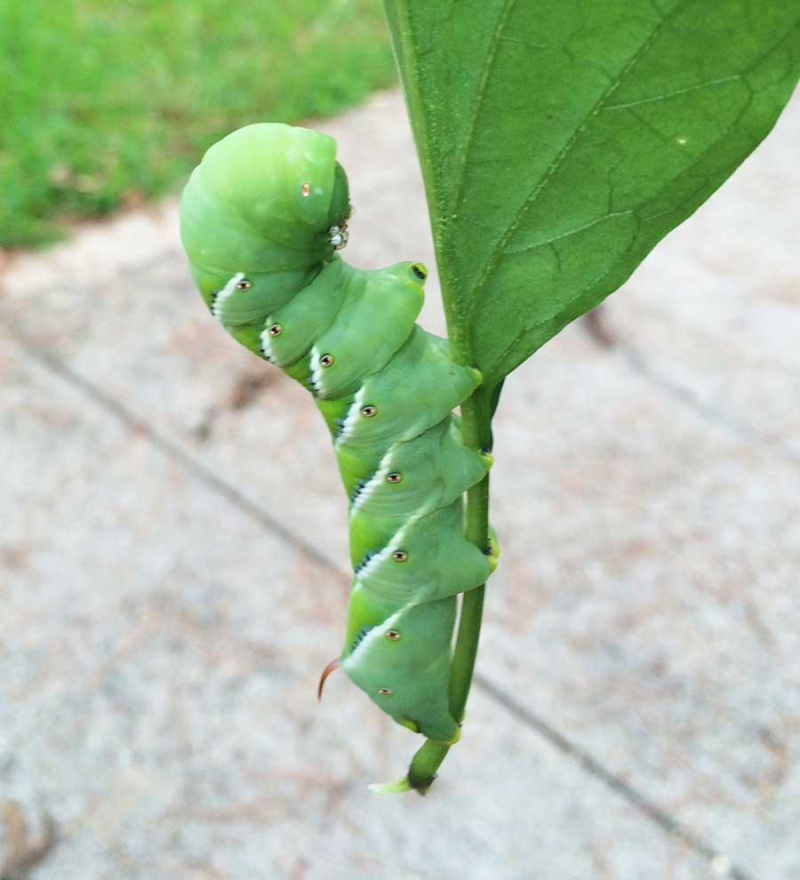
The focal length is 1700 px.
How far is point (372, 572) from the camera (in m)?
0.182
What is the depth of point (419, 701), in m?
0.184
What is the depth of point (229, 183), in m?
0.157
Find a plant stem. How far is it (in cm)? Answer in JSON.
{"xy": [472, 599], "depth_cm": 16.7}
